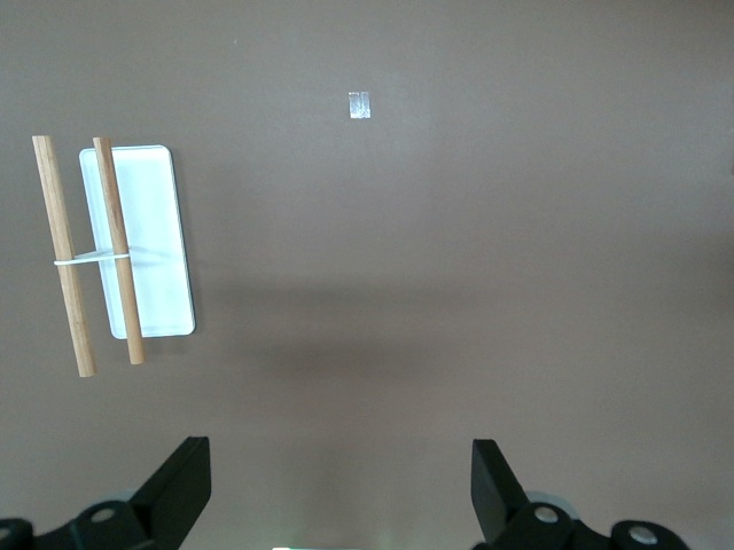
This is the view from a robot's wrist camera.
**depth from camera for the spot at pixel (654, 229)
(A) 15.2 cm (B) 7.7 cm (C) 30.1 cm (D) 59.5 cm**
(D) 59.5 cm

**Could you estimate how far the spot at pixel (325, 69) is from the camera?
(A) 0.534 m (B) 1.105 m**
(A) 0.534 m

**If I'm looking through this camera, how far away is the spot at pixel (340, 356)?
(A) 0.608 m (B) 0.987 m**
(A) 0.608 m

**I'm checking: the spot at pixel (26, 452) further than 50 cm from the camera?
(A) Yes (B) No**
(A) Yes

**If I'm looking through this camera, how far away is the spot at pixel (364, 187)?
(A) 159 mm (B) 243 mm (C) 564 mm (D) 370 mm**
(C) 564 mm

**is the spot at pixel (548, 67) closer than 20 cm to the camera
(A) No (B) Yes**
(A) No

